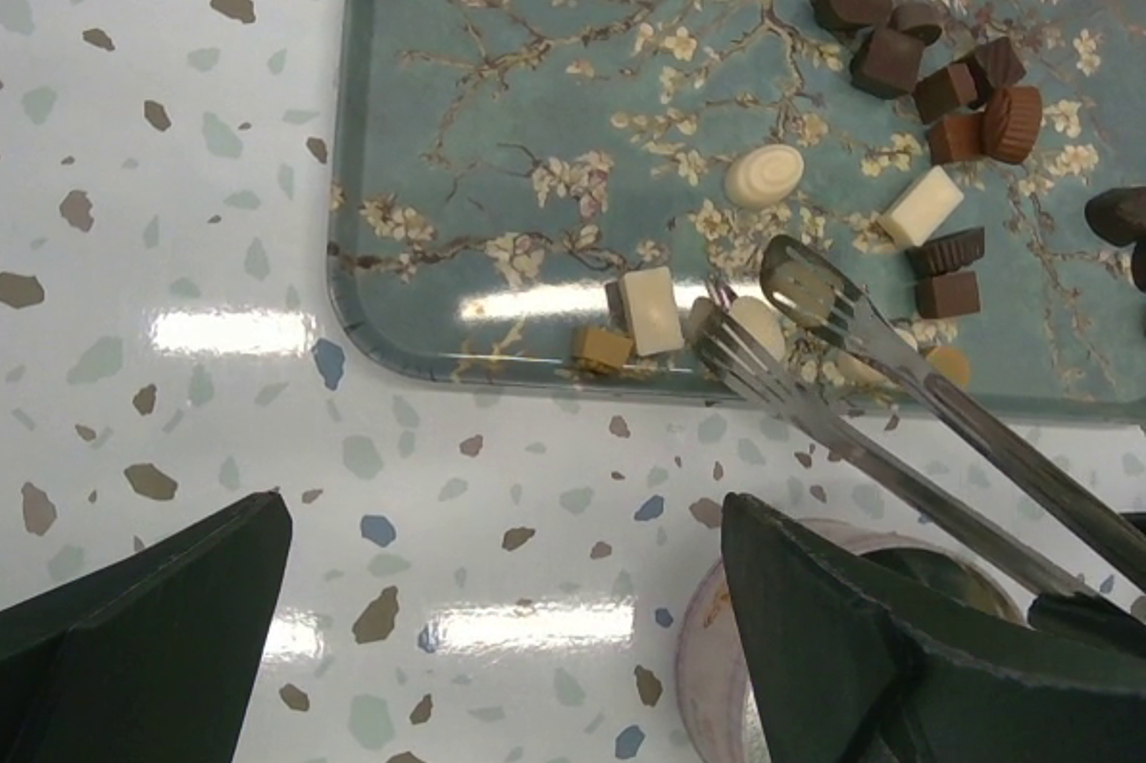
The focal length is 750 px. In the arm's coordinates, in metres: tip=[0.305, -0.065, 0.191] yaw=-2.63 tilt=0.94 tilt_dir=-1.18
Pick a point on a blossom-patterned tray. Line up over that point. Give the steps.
Blossom-patterned tray: pixel (550, 89)
Where the gripper would land: (447, 473)
Gap right in the picture ≈ 0.042 m
Gap up in the picture ≈ 0.171 m
Picture right, in the arm's axes = (cos(yaw), sin(yaw)) = (cos(-2.63), sin(-2.63)) = (-0.872, -0.490)
Picture up, in the arm's axes = (-sin(yaw), cos(yaw)) = (0.490, -0.872)
Move = gap right × picture right + gap up × picture up = 0.042 × (-0.872, -0.490) + 0.171 × (0.490, -0.872) = (0.047, -0.170) m
Target = tip + move = (0.305, -0.065) + (0.047, -0.170) = (0.352, -0.235) m
Distance to move = √(0.047² + (-0.170)²) = 0.176 m
Lined up already (within 0.02 m)? 0.176 ≥ 0.02, so no
